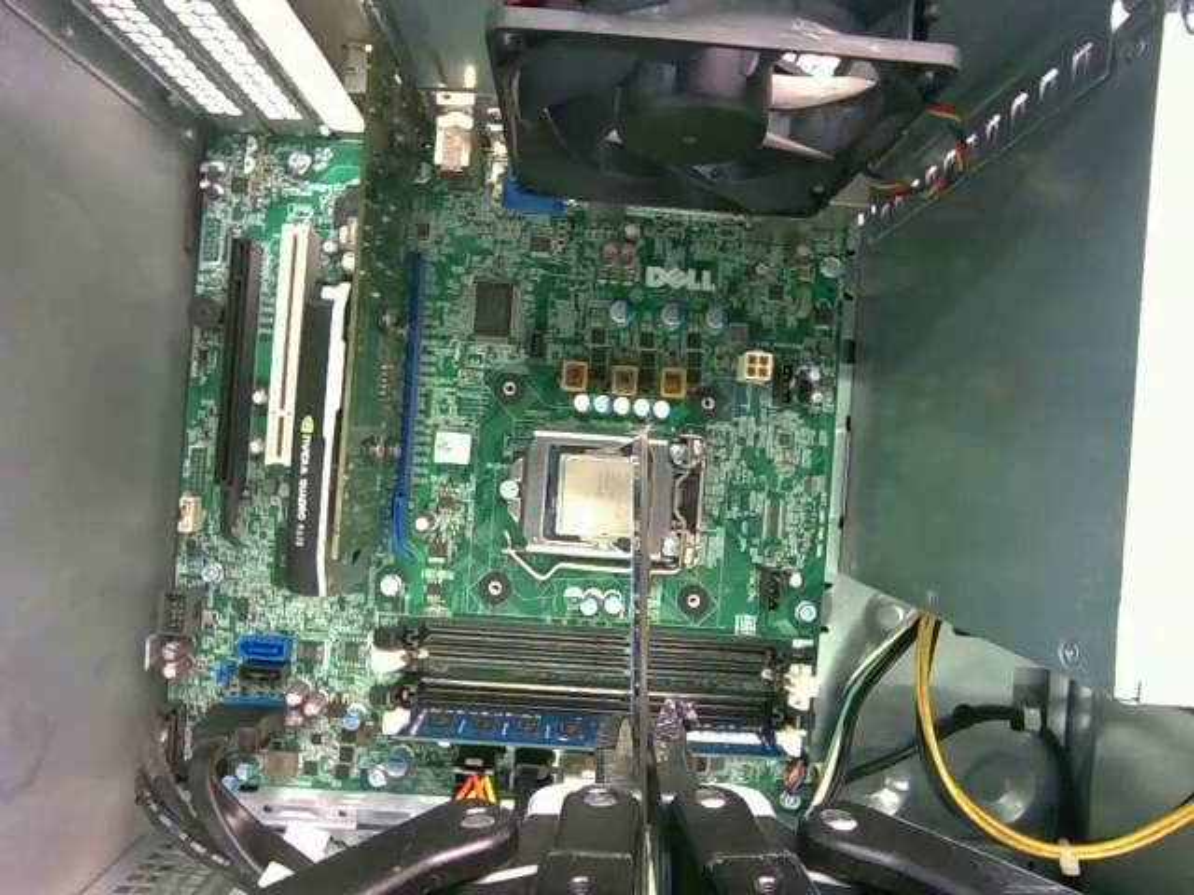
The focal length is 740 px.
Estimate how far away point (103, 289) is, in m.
0.23
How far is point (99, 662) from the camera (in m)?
0.24
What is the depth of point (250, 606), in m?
0.28
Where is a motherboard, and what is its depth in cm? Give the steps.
Position in the image: (458, 371)
Endpoints: (188, 417), (828, 478)
Span in the image = √((828 - 188)² + (478 - 417)²) = 643 px
True span ≈ 24.3 cm
Distance from the camera = focal length × true span / span in the image = 740 × 24.3 / 643 = 28.0 cm
